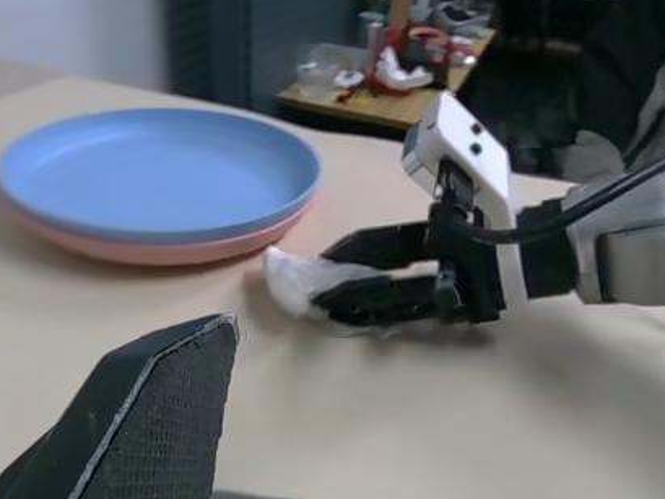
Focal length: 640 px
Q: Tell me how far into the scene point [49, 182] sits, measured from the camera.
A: around 16.8 inches
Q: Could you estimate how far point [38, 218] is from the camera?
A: around 14.1 inches
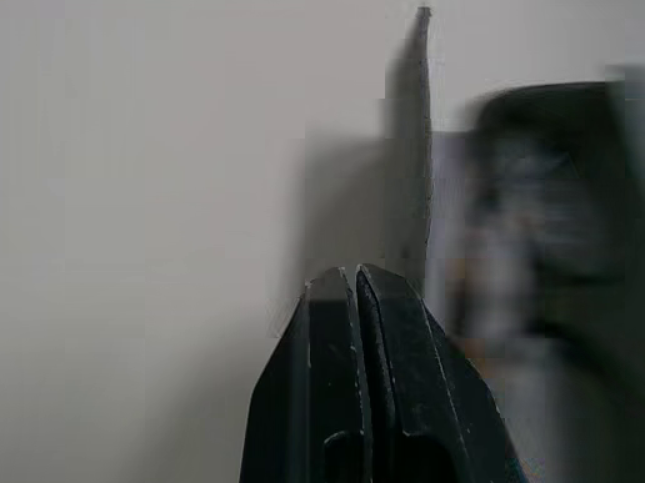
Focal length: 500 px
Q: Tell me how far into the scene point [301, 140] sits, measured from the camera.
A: around 6.8 inches
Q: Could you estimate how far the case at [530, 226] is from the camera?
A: around 5.5 inches
